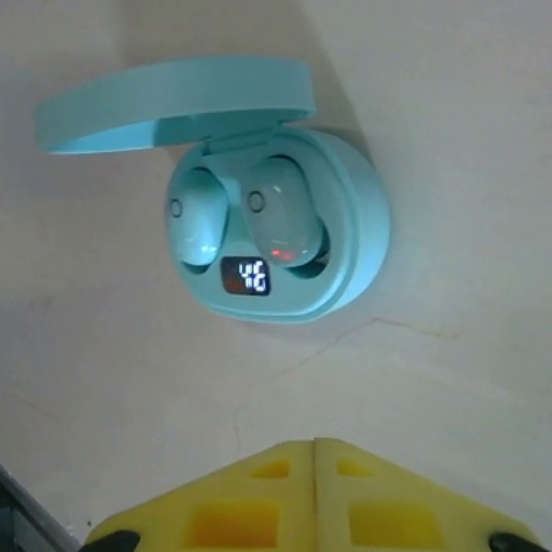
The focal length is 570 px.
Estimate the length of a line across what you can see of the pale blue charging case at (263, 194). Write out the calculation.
Real span ≈ 5.9 cm
Edges: (135, 69), (362, 290)
Apparent span = √((362 − 135)² + (290 − 69)²) = 317 px
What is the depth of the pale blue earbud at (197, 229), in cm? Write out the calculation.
Real span ≈ 2.2 cm
Edges: (197, 168), (197, 265)
Apparent span = 265 − 168 = 97 px
Distance from the camera = focal length × real span / apparent span = 570 × 2.2 / 97 = 12.9 cm
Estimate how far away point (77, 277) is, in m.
0.213
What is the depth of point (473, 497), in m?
0.115
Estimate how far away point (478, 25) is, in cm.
10.0
